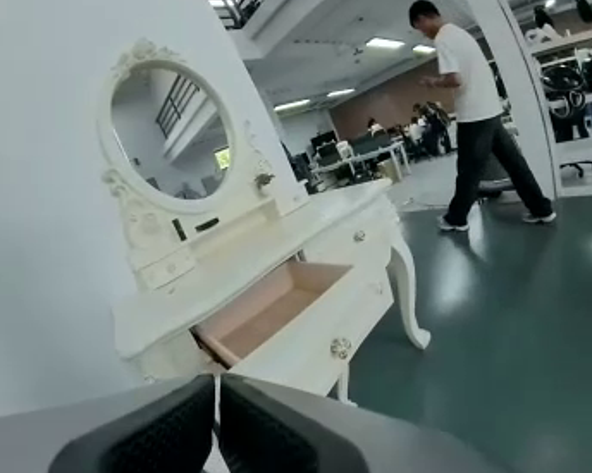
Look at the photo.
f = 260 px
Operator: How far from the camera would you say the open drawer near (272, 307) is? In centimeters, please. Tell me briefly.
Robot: From the viewpoint of this photo, the open drawer near (272, 307) is 66.5 cm away.
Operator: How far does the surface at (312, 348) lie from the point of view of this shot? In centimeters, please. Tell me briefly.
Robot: In camera coordinates, the surface at (312, 348) has a depth of 37.2 cm.
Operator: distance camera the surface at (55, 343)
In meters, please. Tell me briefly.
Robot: The surface at (55, 343) lies at roughly 0.559 m from the camera.
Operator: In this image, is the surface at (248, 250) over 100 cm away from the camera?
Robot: Nope
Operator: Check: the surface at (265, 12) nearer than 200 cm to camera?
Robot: Nope
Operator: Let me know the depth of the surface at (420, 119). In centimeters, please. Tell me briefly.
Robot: The estimated depth of the surface at (420, 119) from the camera is 563.8 cm.
